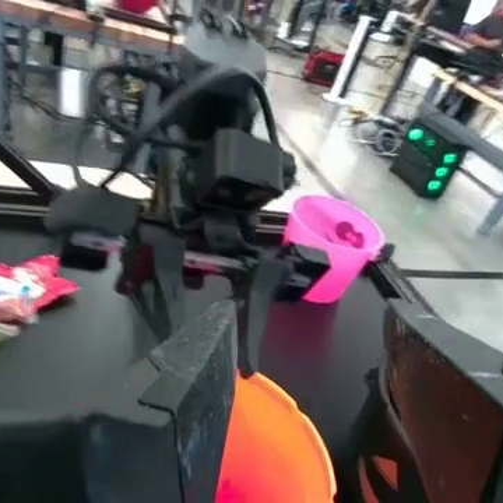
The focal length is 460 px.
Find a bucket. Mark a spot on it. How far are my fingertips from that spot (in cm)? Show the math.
Where the fingertips would meet: pixel (310, 327), depth ≈ 10.9 cm
Bucket: pixel (330, 225), depth ≈ 75.3 cm
Forward = object depth - fingertip depth = 75.3 - 10.9 = 64.4 cm
Right of the fingertips ≈ 9.6 cm
Down from the fingertips ≈ -5.9 cm
Straight-line distance = √(forward² + right² + down²) = √(64.4² + 9.6² + (-5.9)²) = 65.4 cm
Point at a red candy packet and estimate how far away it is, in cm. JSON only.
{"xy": [35, 271], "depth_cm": 55.0}
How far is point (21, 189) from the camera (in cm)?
67.3
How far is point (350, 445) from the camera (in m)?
0.46
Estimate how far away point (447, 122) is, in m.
3.50
